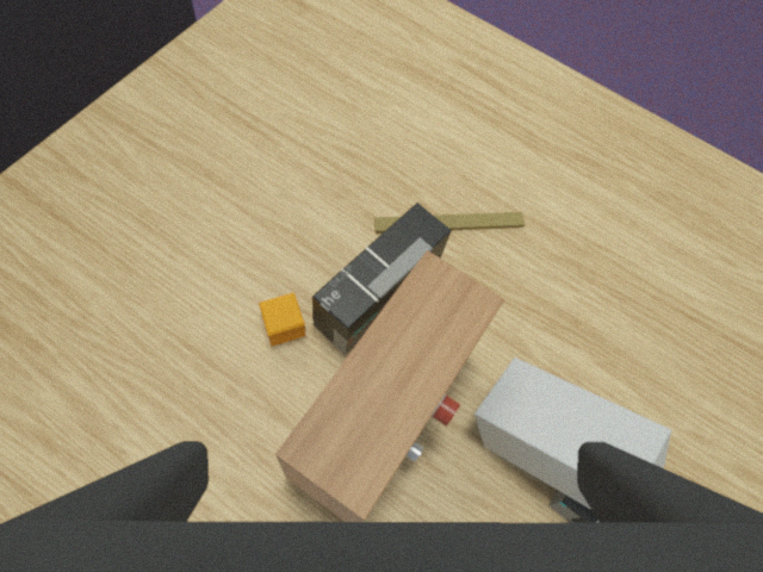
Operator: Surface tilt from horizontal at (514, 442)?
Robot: 89 degrees
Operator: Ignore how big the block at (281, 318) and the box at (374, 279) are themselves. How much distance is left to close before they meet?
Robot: 0.6cm
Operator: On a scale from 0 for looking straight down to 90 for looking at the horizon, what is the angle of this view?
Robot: 26 degrees
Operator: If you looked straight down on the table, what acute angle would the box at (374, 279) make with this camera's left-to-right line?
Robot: 47 degrees
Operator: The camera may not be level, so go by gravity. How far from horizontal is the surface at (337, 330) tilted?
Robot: 90 degrees
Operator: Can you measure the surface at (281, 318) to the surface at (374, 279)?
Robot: 6.0cm
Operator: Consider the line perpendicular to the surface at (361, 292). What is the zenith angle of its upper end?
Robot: 0 degrees
